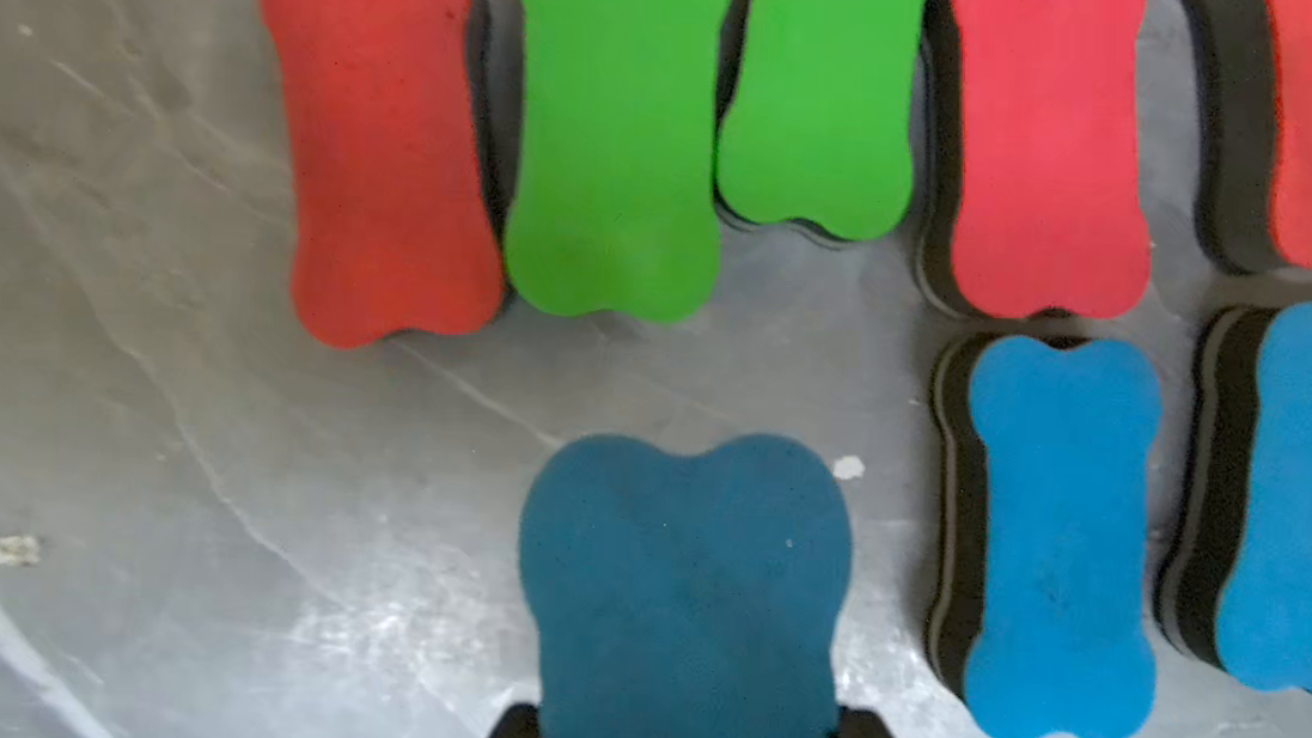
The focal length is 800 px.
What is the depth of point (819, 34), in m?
0.153
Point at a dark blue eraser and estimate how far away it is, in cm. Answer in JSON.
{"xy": [685, 572], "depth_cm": 9.4}
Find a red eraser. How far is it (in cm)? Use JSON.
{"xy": [382, 136], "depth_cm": 14.5}
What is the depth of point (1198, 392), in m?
0.174
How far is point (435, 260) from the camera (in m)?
0.146
